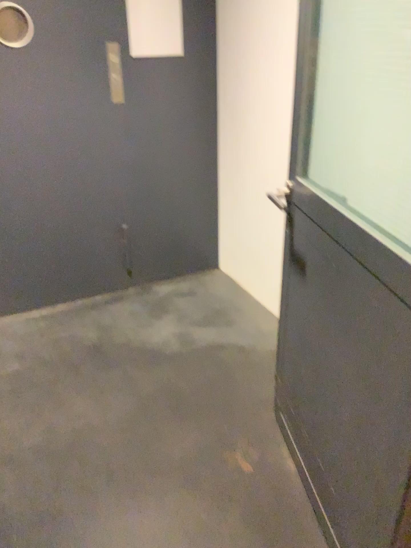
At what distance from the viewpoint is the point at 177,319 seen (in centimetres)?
270

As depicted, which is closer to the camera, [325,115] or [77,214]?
[325,115]

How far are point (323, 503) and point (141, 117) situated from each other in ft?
7.01

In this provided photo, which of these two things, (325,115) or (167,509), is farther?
(167,509)

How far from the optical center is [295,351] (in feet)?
5.27

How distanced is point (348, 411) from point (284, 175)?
140cm

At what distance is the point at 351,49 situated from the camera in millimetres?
1038

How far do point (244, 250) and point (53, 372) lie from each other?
1.34 m

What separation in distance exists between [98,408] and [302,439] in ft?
3.01

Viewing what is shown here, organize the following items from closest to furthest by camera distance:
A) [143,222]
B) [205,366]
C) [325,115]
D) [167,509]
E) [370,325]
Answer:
[370,325]
[325,115]
[167,509]
[205,366]
[143,222]

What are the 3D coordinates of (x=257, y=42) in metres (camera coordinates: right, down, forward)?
(0.27, -1.14, 2.33)

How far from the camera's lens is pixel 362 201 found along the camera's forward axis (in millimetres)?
1043

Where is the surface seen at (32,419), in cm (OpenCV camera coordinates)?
(-74, 65, 198)

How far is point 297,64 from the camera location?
1.34 m

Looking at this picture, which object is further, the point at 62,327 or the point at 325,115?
the point at 62,327

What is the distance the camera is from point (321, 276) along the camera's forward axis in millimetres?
1302

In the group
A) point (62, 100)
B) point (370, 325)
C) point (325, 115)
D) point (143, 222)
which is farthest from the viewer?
point (143, 222)

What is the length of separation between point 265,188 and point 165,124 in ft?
2.40

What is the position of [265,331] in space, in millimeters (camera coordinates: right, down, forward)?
(341, 357, 2574)

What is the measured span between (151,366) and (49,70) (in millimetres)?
1596

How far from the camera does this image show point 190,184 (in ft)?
9.68

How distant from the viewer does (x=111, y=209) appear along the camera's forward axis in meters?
2.79

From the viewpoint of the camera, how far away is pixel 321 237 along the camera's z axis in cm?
128
